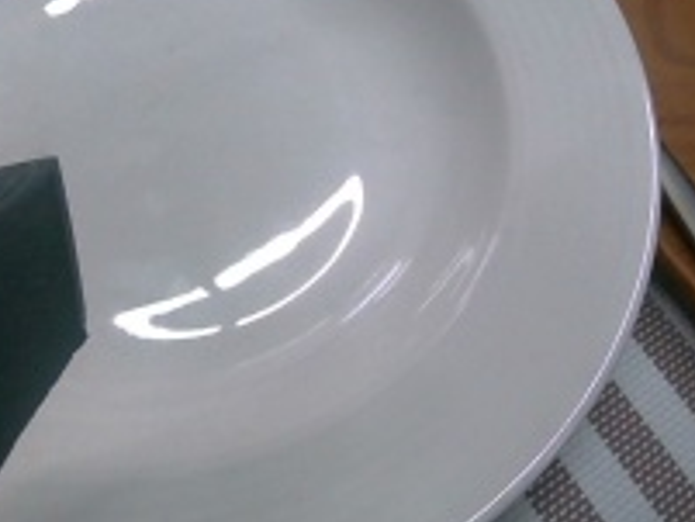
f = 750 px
* **the plate at pixel 191,184 depth:** 17cm
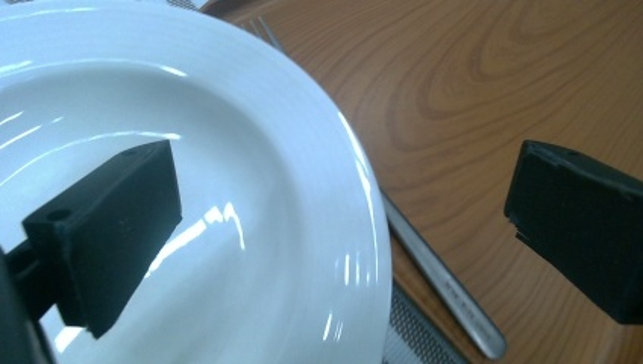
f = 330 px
* **the plate at pixel 229,188 depth:** 15cm
